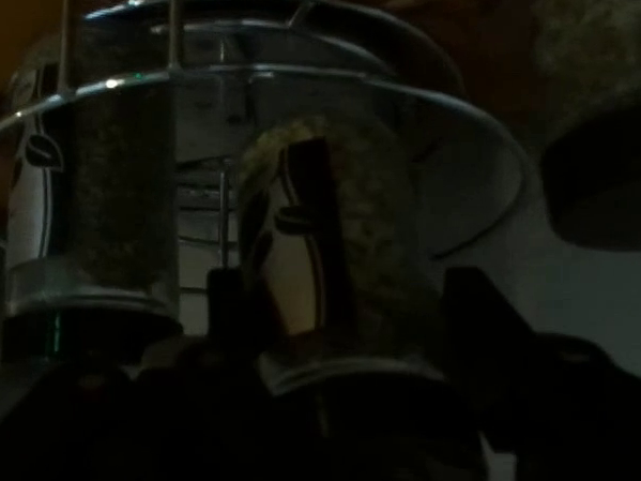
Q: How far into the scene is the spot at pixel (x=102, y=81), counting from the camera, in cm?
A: 18.2 centimeters
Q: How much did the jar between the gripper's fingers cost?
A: Can't tell from the photo.
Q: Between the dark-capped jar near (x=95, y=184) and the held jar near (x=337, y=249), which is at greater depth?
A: the dark-capped jar
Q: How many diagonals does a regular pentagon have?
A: A regular pentagon has five diagonals.
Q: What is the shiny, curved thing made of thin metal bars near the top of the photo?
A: It is a metal wire rack.
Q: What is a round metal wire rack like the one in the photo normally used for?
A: It is normally used to hold and organise small containers.
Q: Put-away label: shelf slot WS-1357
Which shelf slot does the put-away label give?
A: WS-1357
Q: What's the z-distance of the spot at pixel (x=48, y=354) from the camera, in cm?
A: 17.6 centimeters
